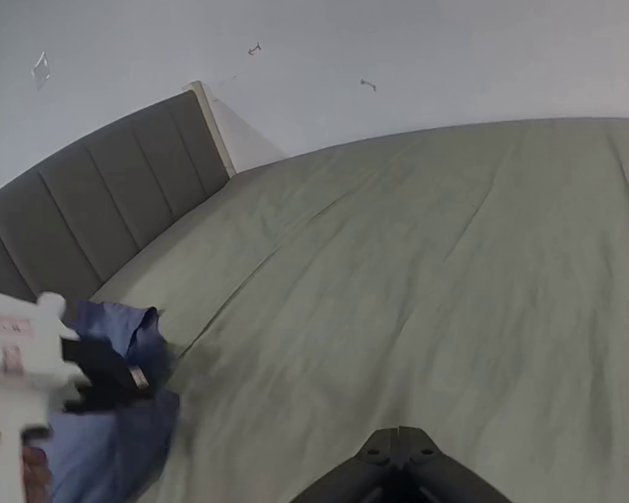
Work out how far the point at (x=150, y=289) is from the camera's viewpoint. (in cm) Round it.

Maybe 63 centimetres.

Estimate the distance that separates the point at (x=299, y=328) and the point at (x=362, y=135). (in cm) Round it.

Somewhere around 84 centimetres.

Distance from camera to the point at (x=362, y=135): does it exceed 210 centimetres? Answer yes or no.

No.

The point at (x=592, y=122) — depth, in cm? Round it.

Roughly 65 centimetres from the viewpoint.

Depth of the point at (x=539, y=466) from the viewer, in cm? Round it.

15 centimetres, roughly.

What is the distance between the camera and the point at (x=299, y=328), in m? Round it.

I'd say 0.35 metres.

